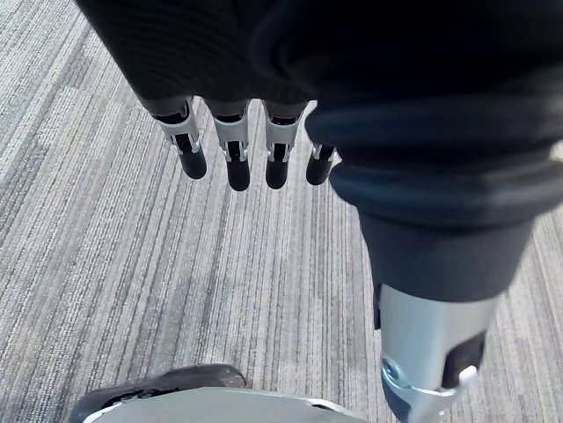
the depth at the point at column 444, row 313? No need to be exact.
70 mm.

Out of the point at column 388, row 342 and the point at column 407, row 192, which is closer in?
The point at column 407, row 192.

Give me the range from the camera to the point at column 395, row 233. No need to be exact.
65 mm.

Give the 3D distance separating the point at column 163, row 104 and the point at column 481, row 291. No need to be exact.
114 mm.

What depth would a depth sensor at the camera report for the point at column 481, row 291? No need to be exact.
65 mm.

Range to the point at column 163, row 104? No need to be exact.
96 mm.

Camera-to-point at column 474, row 227 range? No need to be exact.
56 mm.

